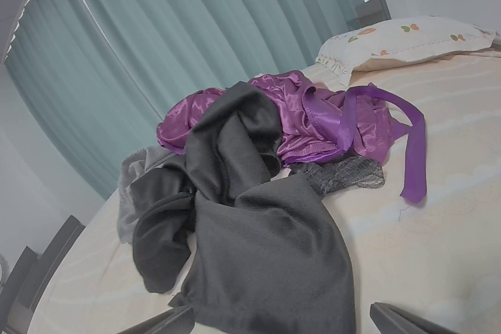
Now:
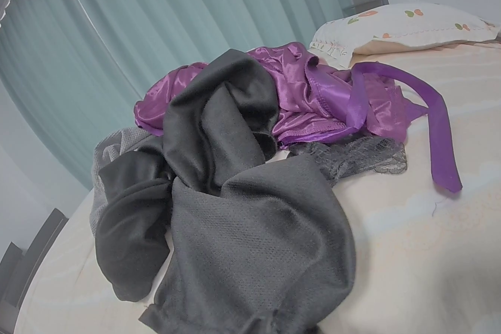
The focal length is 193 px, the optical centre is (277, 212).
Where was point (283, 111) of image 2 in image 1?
[285, 134]
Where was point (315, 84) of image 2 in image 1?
[310, 113]
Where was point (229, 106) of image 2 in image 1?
[240, 132]
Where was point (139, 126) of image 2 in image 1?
[162, 145]
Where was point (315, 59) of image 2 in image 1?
[312, 88]
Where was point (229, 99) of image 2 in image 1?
[241, 126]
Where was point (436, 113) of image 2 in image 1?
[415, 132]
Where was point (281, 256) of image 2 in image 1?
[280, 251]
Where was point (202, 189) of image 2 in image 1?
[219, 201]
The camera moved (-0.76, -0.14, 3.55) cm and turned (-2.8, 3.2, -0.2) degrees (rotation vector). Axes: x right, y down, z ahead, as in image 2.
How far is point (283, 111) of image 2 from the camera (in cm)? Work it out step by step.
Match in image 1: (285, 134)
Lens distortion: too large to triangulate
Estimated depth ≈ 18.4 cm
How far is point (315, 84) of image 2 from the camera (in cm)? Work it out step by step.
Match in image 1: (310, 113)
Lens distortion: too large to triangulate
Estimated depth ≈ 15.0 cm
